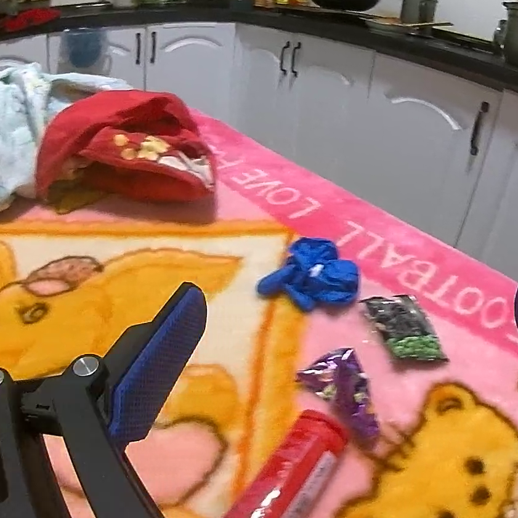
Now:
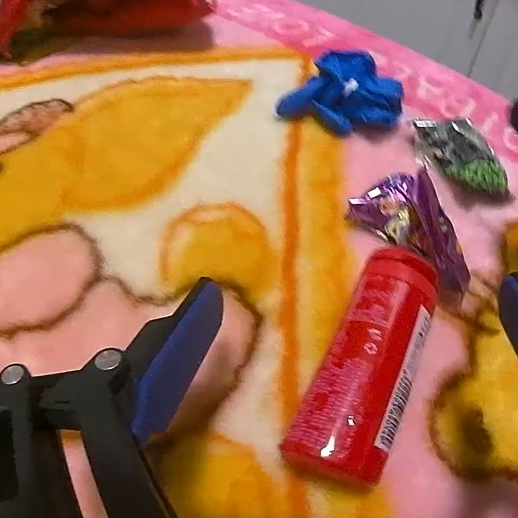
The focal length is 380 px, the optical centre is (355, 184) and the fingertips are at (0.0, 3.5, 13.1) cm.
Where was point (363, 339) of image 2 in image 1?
[278, 467]
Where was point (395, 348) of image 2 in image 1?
[298, 476]
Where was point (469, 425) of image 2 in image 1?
out of view
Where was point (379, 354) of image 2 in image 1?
[285, 478]
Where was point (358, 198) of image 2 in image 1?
[306, 367]
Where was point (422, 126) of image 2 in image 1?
[372, 303]
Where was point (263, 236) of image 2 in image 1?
[235, 391]
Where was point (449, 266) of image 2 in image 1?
[359, 424]
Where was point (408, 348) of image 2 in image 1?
[309, 477]
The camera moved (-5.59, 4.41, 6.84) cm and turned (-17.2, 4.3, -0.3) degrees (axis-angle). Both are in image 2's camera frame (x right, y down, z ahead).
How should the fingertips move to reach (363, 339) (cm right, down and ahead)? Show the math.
In image 1: (278, 467)
Lens distortion: too large to triangulate
Estimated depth ~ 11.9 cm
Right of the camera ~ 0.3 cm
Down from the camera ~ 5.1 cm
Offset = (right, down, depth) - fingertips = (0.3, 5.1, 11.9) - (0.0, 3.5, 13.1) = (0.3, 1.6, -1.2) cm
Between the fingers? maybe
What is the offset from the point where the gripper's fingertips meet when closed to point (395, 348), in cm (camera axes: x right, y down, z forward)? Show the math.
In image 1: (298, 476)
Lens distortion: too large to triangulate
Estimated depth ~ 11.8 cm
Right of the camera ~ 1.3 cm
Down from the camera ~ 5.5 cm
Offset = (right, down, depth) - fingertips = (1.3, 5.5, 11.8) - (0.0, 3.5, 13.1) = (1.3, 2.0, -1.3) cm
Between the fingers? maybe
